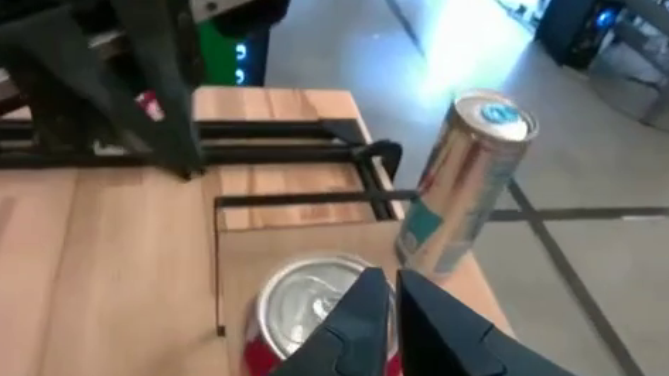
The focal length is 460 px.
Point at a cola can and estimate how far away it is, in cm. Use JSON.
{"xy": [490, 130], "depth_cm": 26.0}
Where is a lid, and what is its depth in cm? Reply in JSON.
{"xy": [304, 290], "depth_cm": 17.4}
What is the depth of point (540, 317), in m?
1.62
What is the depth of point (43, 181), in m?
0.53
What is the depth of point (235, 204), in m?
0.56
